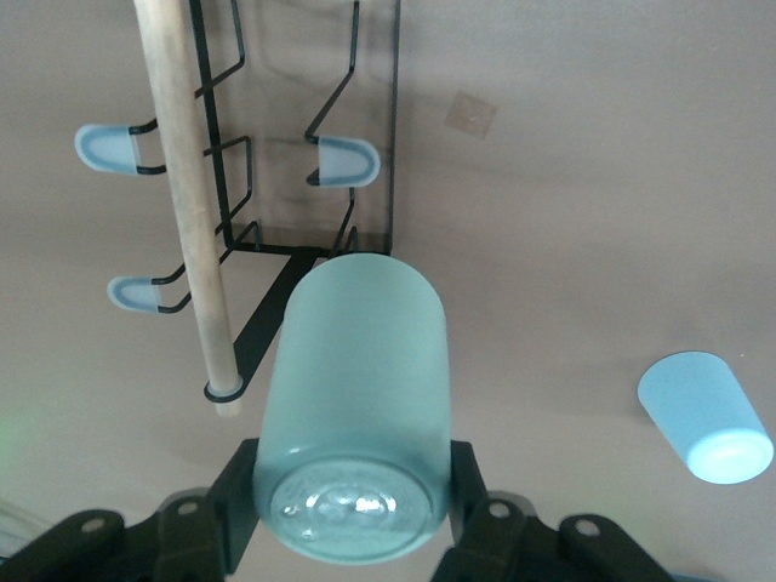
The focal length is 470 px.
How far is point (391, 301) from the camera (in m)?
0.17
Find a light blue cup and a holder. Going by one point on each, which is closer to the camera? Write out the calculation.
Light blue cup: pixel (706, 417), depth ≈ 34.4 cm
Holder: pixel (348, 163), depth ≈ 19.1 cm
Compare the depths: 19.1 < 34.4
Closer to the camera: holder
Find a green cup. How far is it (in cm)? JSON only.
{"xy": [357, 399], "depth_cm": 13.8}
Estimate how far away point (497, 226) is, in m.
0.35
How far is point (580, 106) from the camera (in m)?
0.31
